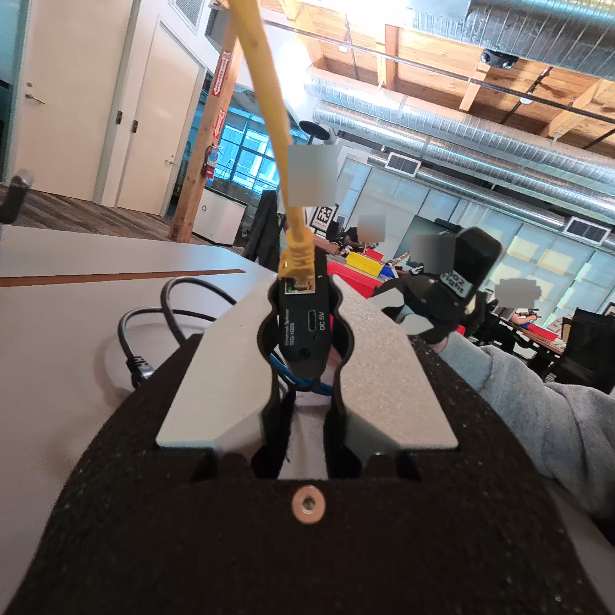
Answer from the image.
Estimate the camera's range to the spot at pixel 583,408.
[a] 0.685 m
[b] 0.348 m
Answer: [b]
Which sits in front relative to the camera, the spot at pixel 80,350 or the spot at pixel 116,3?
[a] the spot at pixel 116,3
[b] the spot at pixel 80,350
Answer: [b]
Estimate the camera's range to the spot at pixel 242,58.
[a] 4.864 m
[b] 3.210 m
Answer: [b]
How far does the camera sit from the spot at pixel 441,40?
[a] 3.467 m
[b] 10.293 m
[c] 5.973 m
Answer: [a]
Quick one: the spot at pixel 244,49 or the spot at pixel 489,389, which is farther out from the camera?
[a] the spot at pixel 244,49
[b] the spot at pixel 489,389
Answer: [b]
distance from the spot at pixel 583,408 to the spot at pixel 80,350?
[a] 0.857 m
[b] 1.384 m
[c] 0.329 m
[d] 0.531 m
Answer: [d]
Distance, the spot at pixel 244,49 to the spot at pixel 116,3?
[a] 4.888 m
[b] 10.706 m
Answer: [a]
